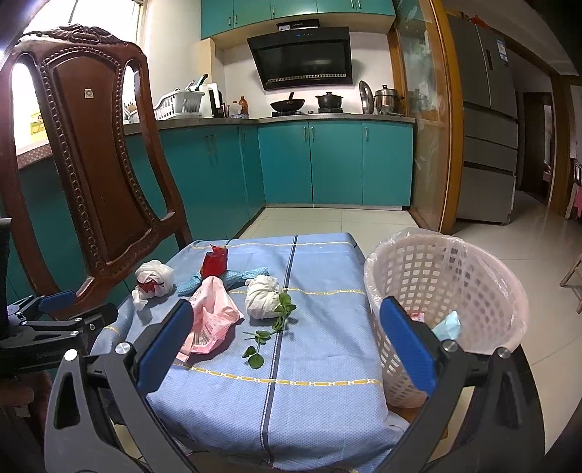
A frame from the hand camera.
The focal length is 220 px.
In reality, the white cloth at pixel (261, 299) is 4 cm wide.
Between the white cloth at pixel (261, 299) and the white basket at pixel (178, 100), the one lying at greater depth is the white basket.
